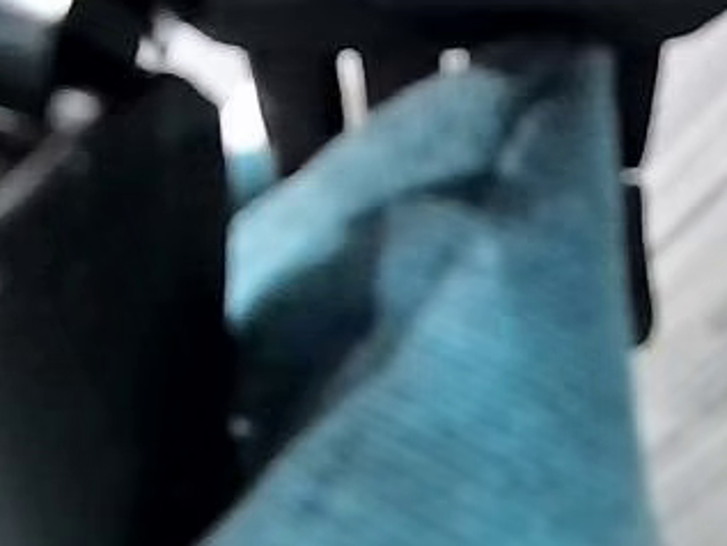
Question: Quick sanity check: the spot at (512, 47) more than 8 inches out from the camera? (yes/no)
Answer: No.

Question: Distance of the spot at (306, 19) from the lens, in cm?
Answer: Somewhere near 8.3 centimetres.

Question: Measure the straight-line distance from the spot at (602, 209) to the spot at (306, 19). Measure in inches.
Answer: Around 1.7 inches, point to point.

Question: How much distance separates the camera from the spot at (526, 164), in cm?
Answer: Somewhere near 8.5 centimetres.

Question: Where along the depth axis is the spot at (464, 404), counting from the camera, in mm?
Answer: Depth: 75 millimetres.

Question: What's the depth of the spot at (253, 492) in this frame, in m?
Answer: 0.077 metres or so.

